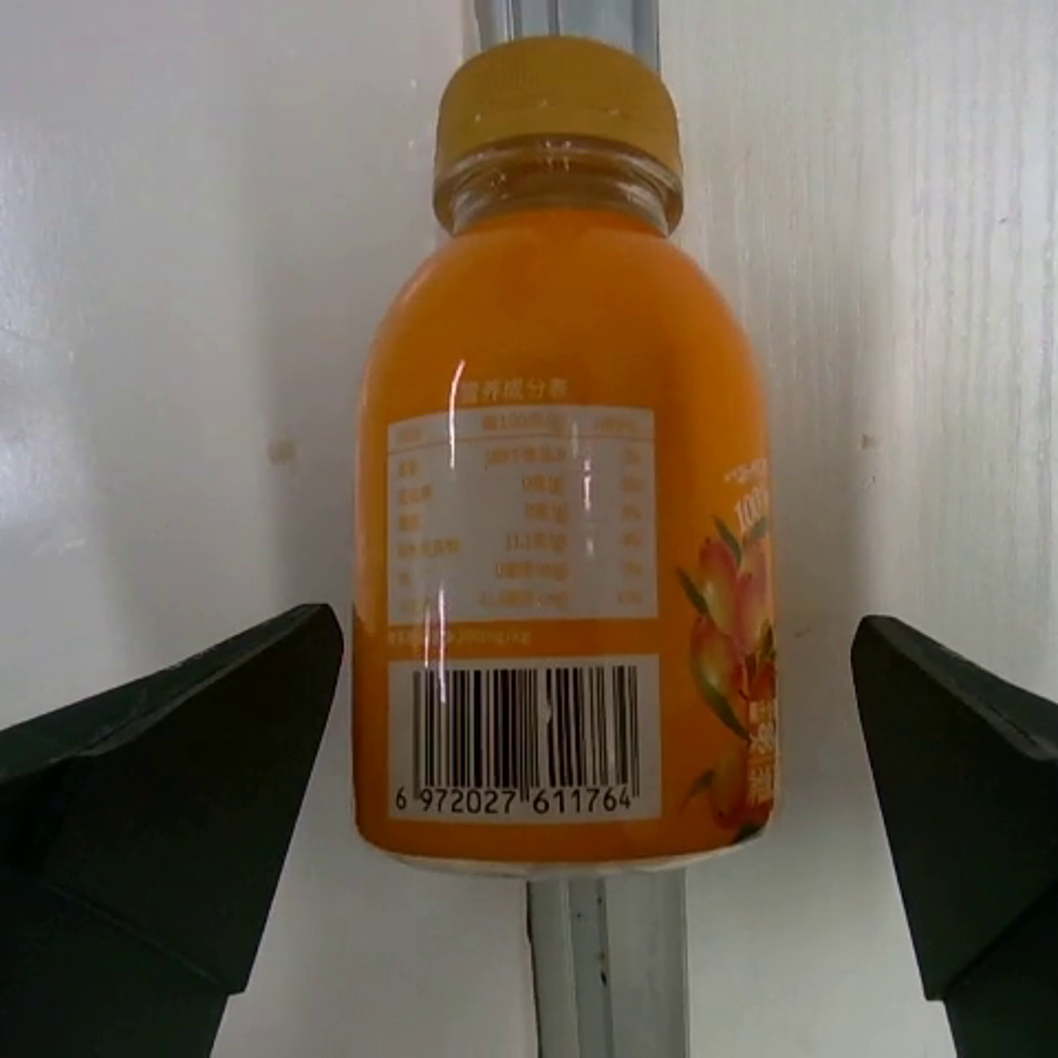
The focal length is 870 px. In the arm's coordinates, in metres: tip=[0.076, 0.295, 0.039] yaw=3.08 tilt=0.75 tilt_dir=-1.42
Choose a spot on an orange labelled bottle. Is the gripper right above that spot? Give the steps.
Orange labelled bottle: pixel (567, 594)
Spot straight below the gripper: (592, 638)
Error right in the image ≈ 0.008 m (as if seen from straight overhead; perspective puts the point's pixel left of the landing spot)
Error up in the image ≈ 0.018 m
Image right, in the arm's axes = (cos(yaw), sin(yaw)) = (cos(3.08), sin(3.08)) = (-0.998, 0.062)
Image up, in the arm's axes = (-sin(yaw), cos(yaw)) = (-0.062, -0.998)
Move = error right × image right + error up × image up = 0.008 × (-0.998, 0.062) + 0.018 × (-0.062, -0.998) = (-0.009, -0.017) m
Target = tip + move = (0.076, 0.295) + (-0.009, -0.017) = (0.067, 0.278) m
Length of the move = √((-0.009)² + (-0.017)²) = 0.019 m
Lined up (within 0.02 m)? 0.019 < 0.02, so yes
